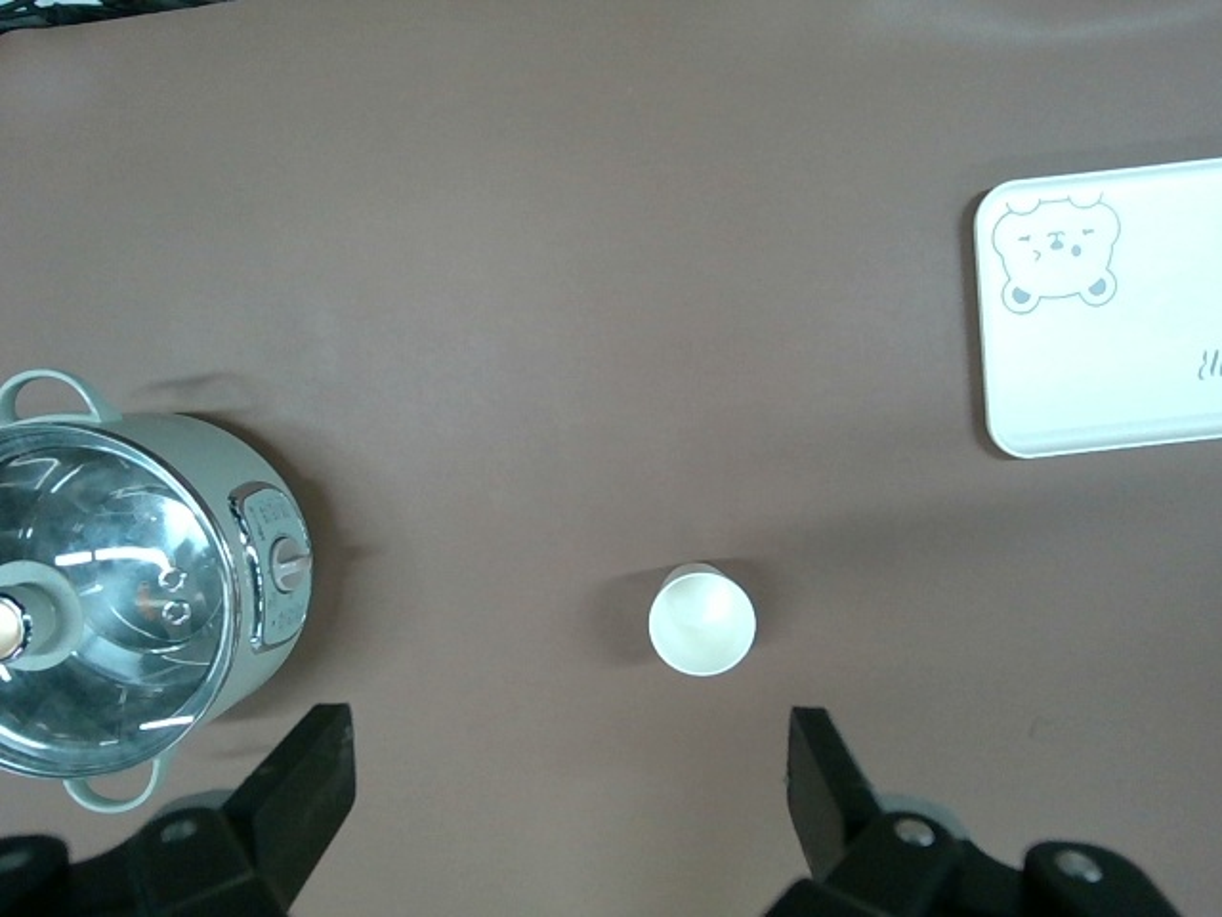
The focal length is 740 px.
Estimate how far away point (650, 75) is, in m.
0.588
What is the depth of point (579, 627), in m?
0.625
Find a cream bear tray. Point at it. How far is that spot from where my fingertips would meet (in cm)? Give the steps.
Where the fingertips would meet: pixel (570, 746), depth ≈ 16.4 cm
Cream bear tray: pixel (1096, 411), depth ≈ 60.1 cm
Ahead = object depth − fingertip depth = 60.1 − 16.4 = 43.7 cm
Right of the fingertips ≈ 40.3 cm
Down from the fingertips ≈ -10.7 cm
Straight-line distance = √(ahead² + right² + down²) = √(43.7² + 40.3² + (-10.7)²) = 60.4 cm
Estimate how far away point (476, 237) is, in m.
0.600
